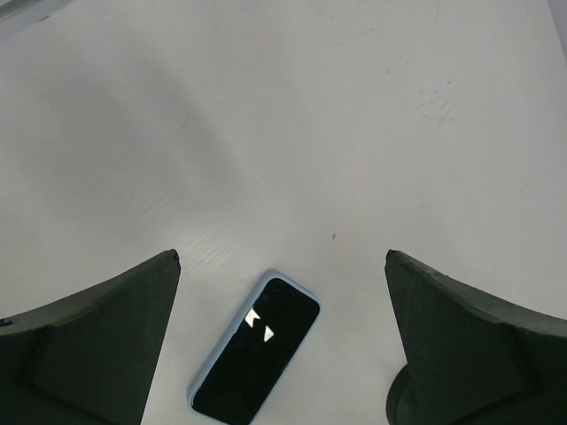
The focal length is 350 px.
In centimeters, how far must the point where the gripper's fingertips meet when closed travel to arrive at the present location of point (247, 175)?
18.3

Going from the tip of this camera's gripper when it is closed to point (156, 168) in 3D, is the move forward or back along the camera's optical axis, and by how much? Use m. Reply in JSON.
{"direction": "forward", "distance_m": 0.140}

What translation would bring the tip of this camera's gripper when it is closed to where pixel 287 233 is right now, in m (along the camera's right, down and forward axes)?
(0.003, -0.002, 0.194)

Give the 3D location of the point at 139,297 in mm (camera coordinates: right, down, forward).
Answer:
(-46, 25, 109)

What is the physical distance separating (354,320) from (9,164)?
347 millimetres

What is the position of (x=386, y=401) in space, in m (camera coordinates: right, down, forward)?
(0.124, 0.224, 0.422)

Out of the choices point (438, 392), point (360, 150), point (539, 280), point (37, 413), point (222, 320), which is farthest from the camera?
point (539, 280)

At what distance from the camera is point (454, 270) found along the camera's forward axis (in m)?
0.440

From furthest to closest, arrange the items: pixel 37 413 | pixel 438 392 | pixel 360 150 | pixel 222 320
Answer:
pixel 360 150, pixel 222 320, pixel 438 392, pixel 37 413

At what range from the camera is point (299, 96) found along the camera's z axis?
1.084 ft

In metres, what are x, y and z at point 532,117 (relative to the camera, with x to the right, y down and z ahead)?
(0.333, -0.136, 0.463)

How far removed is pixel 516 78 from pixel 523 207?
0.564 feet

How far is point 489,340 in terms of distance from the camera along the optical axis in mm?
74

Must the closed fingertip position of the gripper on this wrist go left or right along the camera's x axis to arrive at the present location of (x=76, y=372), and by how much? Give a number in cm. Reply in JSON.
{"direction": "left", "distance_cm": 4.5}

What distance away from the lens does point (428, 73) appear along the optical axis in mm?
386

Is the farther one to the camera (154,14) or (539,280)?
(539,280)

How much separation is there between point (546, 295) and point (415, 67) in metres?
0.405

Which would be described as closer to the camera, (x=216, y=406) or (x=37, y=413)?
(x=37, y=413)

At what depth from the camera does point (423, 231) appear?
41.2cm

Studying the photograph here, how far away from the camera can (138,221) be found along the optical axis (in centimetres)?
28.9

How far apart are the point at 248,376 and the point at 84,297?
0.928 feet

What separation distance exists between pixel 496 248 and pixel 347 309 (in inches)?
9.44

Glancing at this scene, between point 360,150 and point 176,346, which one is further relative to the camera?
point 360,150

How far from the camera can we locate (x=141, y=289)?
11.1 centimetres

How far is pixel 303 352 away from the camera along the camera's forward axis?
36.8 centimetres

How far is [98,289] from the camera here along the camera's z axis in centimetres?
9.9

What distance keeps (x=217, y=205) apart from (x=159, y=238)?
0.186 feet
